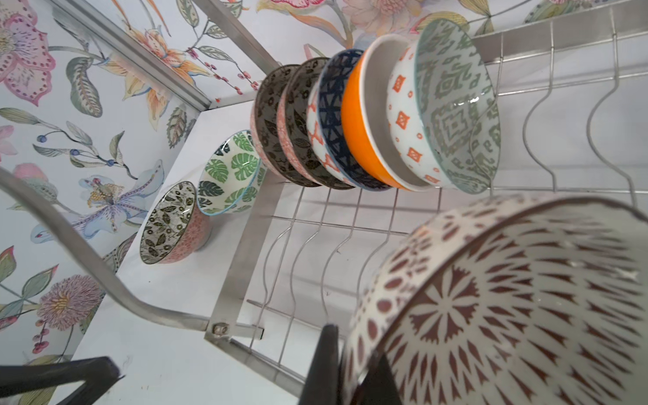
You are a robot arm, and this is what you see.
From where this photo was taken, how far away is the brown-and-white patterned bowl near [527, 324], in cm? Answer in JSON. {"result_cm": 11.8}
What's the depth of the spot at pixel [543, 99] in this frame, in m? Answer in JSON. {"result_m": 0.238}
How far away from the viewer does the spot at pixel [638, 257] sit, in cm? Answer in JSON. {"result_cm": 8.9}
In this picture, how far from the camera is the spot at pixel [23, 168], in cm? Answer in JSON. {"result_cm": 53.7}
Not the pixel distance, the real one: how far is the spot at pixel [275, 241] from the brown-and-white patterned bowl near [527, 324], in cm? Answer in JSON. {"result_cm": 29.2}
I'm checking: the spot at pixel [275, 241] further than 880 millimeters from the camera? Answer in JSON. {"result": false}
